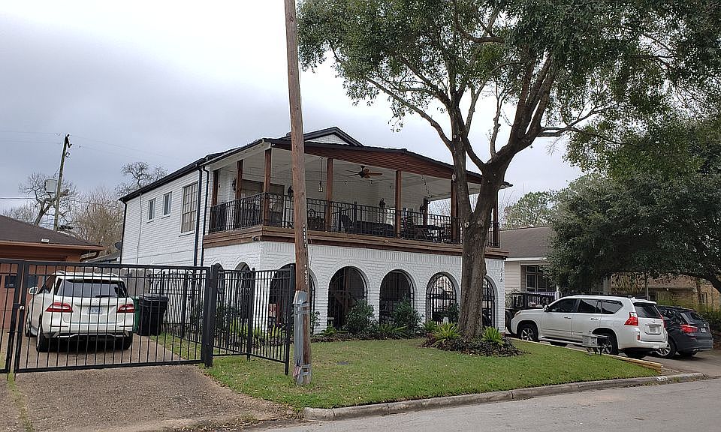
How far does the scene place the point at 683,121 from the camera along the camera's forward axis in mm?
15438

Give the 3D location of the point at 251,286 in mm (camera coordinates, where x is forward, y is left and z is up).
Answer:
(11219, 2072, -1331)

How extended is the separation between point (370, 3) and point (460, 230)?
9801 mm

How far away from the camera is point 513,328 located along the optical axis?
1958 cm

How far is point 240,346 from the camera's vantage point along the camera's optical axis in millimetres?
11984

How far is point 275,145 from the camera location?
54.6ft

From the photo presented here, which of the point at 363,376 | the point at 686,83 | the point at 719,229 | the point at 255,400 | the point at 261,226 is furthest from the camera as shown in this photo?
the point at 719,229

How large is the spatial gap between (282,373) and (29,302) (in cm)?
758

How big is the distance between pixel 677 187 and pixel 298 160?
1569 centimetres

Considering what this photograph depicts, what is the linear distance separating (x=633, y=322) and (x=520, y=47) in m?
8.62

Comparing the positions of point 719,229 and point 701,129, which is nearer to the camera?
point 701,129

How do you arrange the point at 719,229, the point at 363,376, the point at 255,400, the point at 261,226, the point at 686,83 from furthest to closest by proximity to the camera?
the point at 719,229
the point at 261,226
the point at 686,83
the point at 363,376
the point at 255,400

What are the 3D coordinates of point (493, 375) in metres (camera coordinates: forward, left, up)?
(11.35, -2.56, -3.06)

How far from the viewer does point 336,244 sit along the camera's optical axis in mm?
17719

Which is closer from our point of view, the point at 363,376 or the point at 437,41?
the point at 363,376

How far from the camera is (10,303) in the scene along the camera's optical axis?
17.2 m

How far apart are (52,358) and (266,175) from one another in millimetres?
7332

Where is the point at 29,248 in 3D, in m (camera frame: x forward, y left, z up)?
(17.08, 9.55, -0.94)

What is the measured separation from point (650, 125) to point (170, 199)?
54.1 feet

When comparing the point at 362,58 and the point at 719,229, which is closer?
the point at 362,58

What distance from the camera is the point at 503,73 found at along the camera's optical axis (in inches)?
625

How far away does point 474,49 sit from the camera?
14.5m

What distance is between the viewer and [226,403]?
27.3ft
